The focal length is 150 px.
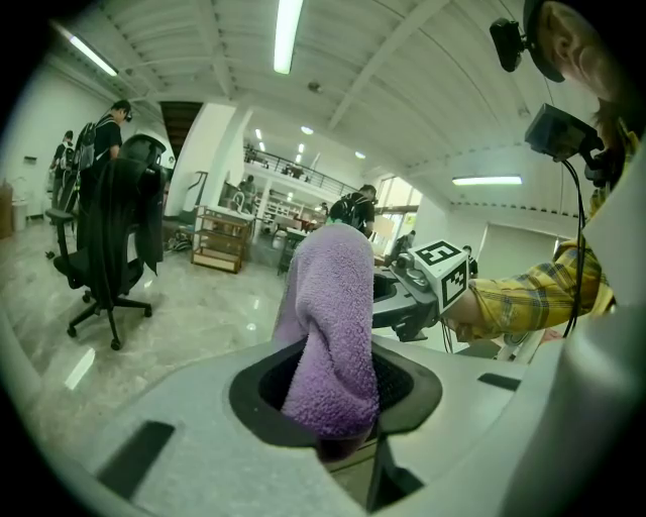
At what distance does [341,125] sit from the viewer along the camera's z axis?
2.273m

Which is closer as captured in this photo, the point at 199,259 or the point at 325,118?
the point at 199,259

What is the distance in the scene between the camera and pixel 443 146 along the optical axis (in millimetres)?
1776

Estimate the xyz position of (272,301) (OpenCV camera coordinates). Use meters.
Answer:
(-0.651, 0.482, 1.653)

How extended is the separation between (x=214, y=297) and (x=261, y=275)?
0.959 metres

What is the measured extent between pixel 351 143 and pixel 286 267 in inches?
102.69

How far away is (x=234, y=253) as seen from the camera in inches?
88.05

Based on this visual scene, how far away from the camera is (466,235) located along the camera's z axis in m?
3.132

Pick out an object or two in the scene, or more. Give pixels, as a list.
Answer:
- cloth [333, 314]

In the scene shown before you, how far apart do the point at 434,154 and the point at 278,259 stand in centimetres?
341.7

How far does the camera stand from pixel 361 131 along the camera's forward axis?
2274mm

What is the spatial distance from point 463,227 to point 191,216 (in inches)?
243.14

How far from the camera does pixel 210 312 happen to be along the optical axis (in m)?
1.089

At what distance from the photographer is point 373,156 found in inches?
103.30

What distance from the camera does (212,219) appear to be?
6.050ft

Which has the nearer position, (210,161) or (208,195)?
(208,195)

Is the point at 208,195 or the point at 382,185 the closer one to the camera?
the point at 208,195

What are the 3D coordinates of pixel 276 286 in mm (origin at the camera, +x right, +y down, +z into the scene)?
(-738, 377, 2048)
